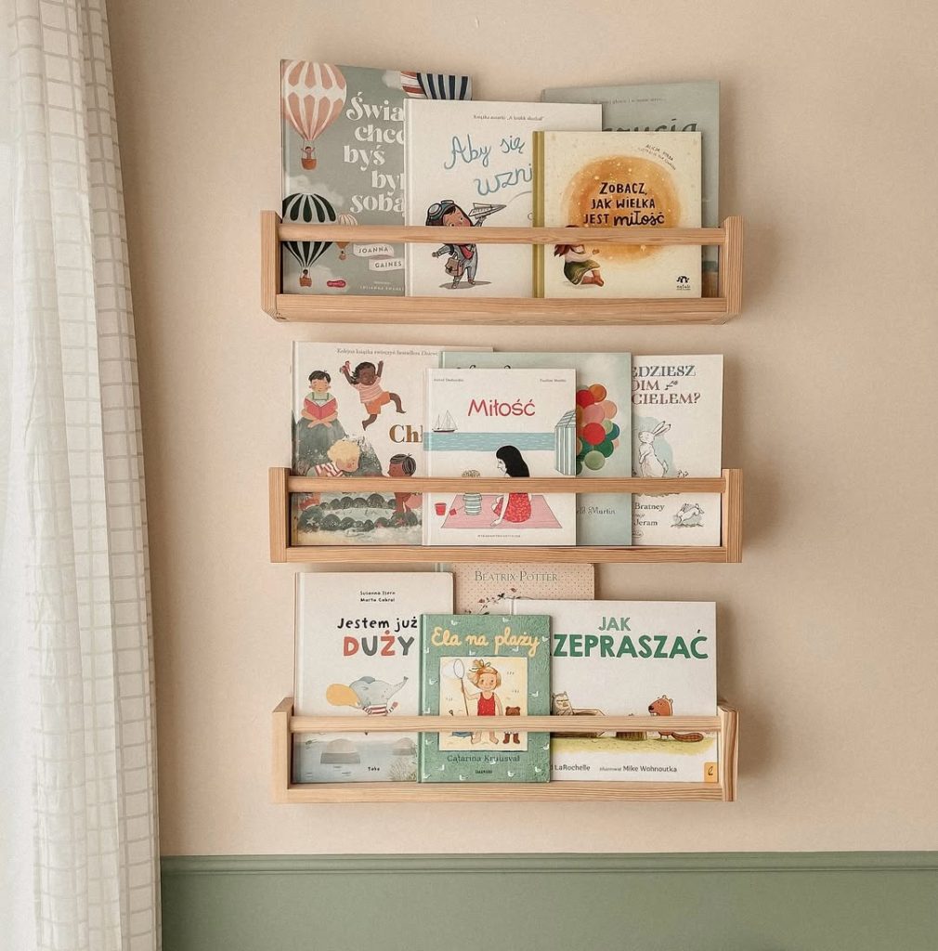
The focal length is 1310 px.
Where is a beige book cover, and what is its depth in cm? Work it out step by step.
Pixel: (618, 202)
Opposite edges: (616, 295), (619, 132)
Size in the image = sqrt((619 - 616)^2 + (295 - 132)^2) = 163 px
Real size ≈ 20.0 cm
Distance from the camera = focal length * real size / size in the image = 1310 * 20.0 / 163 = 160.7 cm
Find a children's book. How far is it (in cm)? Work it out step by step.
Pixel: (348, 168)
Opposite edges: (331, 292), (361, 68)
Size in the image = sqrt((361 - 331)^2 + (292 - 68)^2) = 226 px
Real size ≈ 27.6 cm
Distance from the camera = focal length * real size / size in the image = 1310 * 27.6 / 226 = 160.0 cm
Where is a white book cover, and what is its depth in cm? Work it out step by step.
Pixel: (361, 669)
Opposite edges: (343, 781), (377, 571)
Size in the image = sqrt((377 - 343)^2 + (781 - 571)^2) = 213 px
Real size ≈ 25.9 cm
Distance from the camera = focal length * real size / size in the image = 1310 * 25.9 / 213 = 159.3 cm
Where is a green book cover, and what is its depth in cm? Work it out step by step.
Pixel: (484, 690)
Opposite edges: (484, 782), (486, 615)
Size in the image = sqrt((486 - 484)^2 + (782 - 615)^2) = 167 px
Real size ≈ 20.4 cm
Distance from the camera = focal length * real size / size in the image = 1310 * 20.4 / 167 = 160.0 cm
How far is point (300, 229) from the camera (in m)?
1.546
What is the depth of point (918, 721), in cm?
165.6
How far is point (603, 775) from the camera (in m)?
1.602
